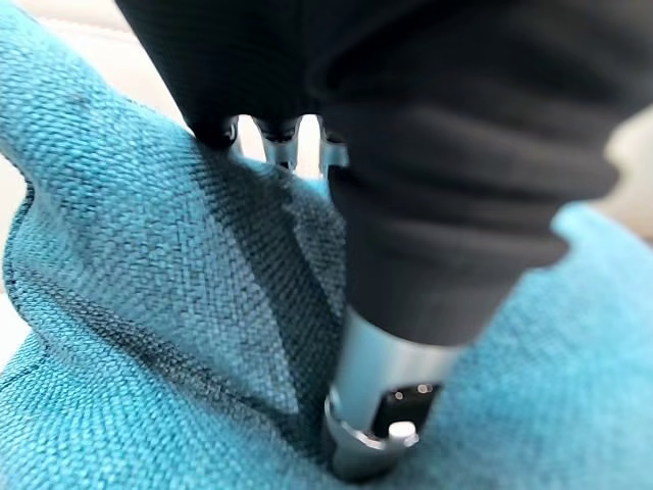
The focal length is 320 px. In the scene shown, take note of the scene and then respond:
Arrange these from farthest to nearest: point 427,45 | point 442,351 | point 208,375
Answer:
point 208,375
point 442,351
point 427,45

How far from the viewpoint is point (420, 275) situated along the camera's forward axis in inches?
2.15

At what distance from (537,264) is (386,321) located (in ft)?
0.09

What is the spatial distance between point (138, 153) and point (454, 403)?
0.356ft

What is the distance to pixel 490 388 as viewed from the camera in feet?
0.29

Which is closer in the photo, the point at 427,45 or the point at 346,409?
the point at 427,45

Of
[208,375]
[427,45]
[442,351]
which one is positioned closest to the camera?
[427,45]

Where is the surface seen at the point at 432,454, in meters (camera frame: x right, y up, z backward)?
(0.025, -0.048, -0.080)

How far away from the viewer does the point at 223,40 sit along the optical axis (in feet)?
0.21

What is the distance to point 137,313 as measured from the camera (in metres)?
0.09

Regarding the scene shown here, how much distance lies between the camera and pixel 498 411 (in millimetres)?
83

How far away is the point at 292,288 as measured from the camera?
0.09m

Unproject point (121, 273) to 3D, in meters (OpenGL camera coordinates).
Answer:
(-0.054, -0.002, -0.081)

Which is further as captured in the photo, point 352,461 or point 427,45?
point 352,461

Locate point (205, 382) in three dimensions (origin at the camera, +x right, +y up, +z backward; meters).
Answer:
(-0.035, -0.032, -0.088)

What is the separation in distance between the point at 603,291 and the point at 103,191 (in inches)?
5.83

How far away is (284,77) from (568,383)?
111 mm

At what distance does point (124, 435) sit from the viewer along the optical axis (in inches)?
3.02

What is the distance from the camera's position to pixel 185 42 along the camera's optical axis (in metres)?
0.07

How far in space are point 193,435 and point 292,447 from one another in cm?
2.5

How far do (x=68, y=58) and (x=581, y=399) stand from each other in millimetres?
167

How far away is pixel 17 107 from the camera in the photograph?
0.244 feet

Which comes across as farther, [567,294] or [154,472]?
[567,294]
